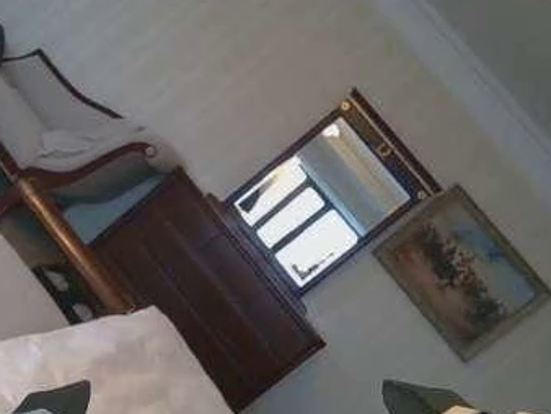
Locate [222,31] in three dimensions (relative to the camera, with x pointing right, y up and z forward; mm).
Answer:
(-312, 1006, 3770)

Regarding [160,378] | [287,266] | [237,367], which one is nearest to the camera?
[160,378]

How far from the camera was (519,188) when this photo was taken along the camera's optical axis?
3.704 meters

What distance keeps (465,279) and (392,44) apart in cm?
137.0

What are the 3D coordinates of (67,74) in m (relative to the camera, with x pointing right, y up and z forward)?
(-1.227, 0.784, 3.744)

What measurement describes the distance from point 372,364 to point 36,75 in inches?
99.61

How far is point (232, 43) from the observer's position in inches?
148.25

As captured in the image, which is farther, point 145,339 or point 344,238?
point 344,238

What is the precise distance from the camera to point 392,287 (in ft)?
12.018

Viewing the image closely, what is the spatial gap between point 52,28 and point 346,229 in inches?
81.97

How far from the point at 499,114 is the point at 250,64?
1.406 meters

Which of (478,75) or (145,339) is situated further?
(478,75)

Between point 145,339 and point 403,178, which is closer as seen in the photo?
point 145,339

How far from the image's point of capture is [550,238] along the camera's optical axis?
3.685m

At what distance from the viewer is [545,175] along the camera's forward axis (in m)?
3.704

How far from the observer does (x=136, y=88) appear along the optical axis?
147.36 inches

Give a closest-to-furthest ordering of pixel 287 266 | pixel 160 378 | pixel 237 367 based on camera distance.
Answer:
pixel 160 378
pixel 237 367
pixel 287 266

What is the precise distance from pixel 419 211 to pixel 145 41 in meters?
1.841

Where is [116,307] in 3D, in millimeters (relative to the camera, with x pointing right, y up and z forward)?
(-434, -275, 1717)

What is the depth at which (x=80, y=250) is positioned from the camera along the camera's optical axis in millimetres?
1743

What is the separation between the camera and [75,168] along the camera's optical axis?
296.3 cm

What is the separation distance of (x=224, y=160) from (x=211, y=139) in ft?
0.474

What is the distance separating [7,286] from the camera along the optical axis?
145.3 cm
